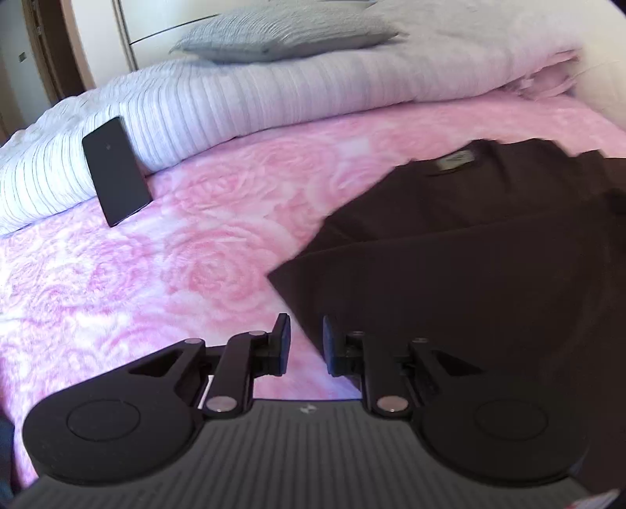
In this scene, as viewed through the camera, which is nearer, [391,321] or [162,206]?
[391,321]

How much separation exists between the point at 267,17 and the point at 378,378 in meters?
0.553

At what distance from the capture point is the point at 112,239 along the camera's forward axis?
0.962ft

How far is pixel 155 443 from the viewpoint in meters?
0.044

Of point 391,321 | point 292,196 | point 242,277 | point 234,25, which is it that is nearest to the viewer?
point 391,321

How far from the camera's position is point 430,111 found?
17.01 inches

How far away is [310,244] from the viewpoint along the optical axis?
244 mm

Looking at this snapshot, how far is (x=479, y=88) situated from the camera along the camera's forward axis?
46.3 centimetres

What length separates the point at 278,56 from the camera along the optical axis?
1.246 ft

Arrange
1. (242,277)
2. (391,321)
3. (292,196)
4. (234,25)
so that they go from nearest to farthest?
(391,321)
(242,277)
(292,196)
(234,25)

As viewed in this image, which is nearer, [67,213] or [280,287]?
[280,287]

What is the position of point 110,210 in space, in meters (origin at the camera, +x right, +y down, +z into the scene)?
(-0.255, -0.056, 0.310)

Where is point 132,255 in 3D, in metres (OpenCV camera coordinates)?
(-0.188, 0.002, 0.270)

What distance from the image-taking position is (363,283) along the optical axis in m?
0.209

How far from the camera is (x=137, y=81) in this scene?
1.579ft

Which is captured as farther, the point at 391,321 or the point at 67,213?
the point at 67,213

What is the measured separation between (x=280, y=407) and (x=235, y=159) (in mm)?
350

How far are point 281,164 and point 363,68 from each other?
22.6 cm

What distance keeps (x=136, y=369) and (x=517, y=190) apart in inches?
14.60

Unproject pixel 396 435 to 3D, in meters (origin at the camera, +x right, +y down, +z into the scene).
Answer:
(0.018, 0.038, 0.050)

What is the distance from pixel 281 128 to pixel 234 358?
0.391 meters

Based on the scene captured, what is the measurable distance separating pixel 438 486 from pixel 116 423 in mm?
66

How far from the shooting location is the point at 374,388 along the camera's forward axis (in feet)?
0.219
